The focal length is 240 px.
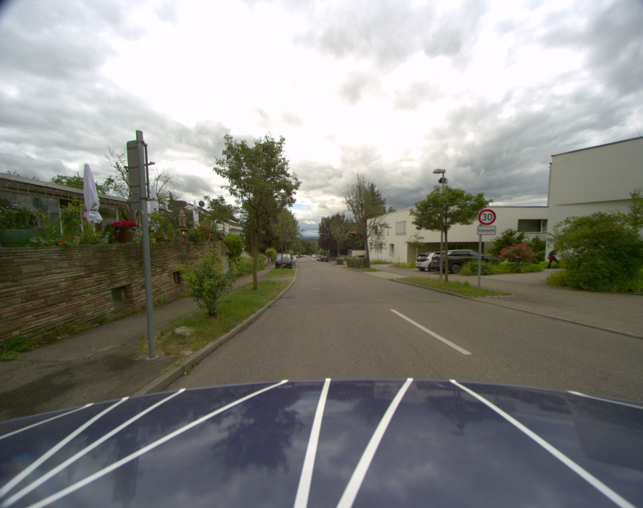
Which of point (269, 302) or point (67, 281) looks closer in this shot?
point (67, 281)

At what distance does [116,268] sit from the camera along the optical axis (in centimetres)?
650

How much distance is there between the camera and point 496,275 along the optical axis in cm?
1468

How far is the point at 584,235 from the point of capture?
8365 millimetres

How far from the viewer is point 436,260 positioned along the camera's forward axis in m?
17.1

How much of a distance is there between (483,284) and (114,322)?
46.8 ft

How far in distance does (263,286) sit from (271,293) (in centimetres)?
228

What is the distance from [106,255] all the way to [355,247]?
5816 centimetres

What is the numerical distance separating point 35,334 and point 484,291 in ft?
39.9

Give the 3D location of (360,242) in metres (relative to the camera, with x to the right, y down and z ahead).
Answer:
(9.85, -2.83, 60.29)

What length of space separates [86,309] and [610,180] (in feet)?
95.6

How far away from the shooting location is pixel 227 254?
17.0 meters

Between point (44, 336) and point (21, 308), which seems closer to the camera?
point (21, 308)

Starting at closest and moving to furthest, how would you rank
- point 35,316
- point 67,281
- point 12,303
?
1. point 12,303
2. point 35,316
3. point 67,281

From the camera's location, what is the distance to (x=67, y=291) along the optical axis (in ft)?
16.8

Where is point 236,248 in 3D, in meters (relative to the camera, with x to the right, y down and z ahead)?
(-6.16, -0.35, 17.87)

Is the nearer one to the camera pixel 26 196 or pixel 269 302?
pixel 269 302

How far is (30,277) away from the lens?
4.46m

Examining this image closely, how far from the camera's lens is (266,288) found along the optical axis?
37.4ft

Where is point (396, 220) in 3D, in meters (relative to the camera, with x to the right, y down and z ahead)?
(11.80, -5.22, 37.50)

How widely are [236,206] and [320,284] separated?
6125 millimetres

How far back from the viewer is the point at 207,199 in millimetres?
9585

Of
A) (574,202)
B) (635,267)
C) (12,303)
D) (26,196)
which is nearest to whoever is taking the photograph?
(12,303)
